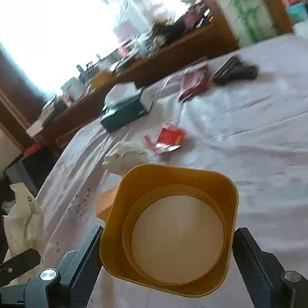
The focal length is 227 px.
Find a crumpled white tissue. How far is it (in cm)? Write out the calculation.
Position in the image: (127, 154)
Edge pixels: (103, 168), (144, 147)
Size in pixels = sqrt((144 - 103)**2 + (168 - 147)**2) = 46 px
Physical size ~ 7.0 cm
Distance = focal length * physical size / size in pixels = 227 * 7.0 / 46 = 34.5 cm
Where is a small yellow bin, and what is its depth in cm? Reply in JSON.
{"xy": [173, 229], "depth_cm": 11.6}
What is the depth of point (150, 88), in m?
0.729
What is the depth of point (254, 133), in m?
0.316
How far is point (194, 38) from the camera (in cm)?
77.1
